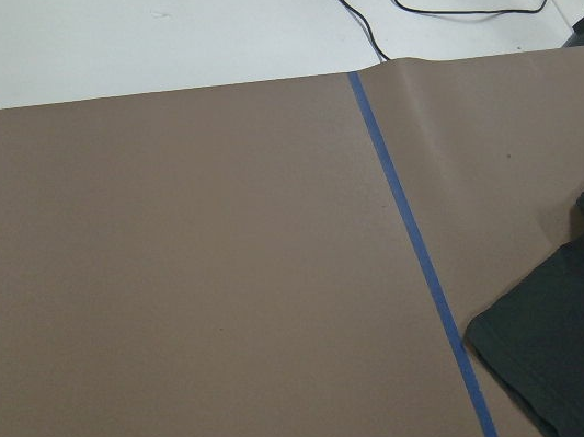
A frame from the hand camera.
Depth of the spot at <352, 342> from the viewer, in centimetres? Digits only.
37.6
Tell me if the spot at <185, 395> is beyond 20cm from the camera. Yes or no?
yes
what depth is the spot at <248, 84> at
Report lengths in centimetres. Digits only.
45.9
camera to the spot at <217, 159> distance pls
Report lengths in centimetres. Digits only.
42.2
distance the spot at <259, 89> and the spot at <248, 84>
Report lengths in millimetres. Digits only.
11
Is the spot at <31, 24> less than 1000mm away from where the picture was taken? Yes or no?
yes
